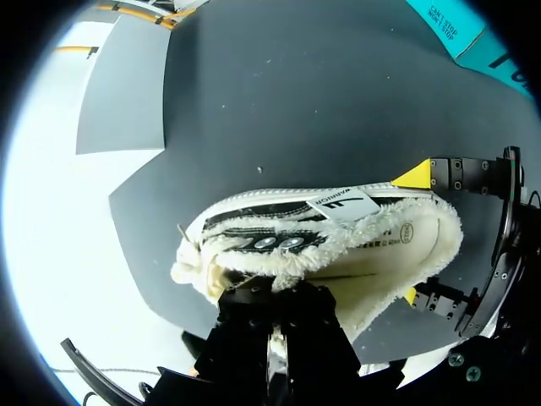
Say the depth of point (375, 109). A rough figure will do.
Roughly 12cm from the viewpoint.

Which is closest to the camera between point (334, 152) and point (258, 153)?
point (334, 152)

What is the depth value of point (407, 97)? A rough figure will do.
10cm from the camera.

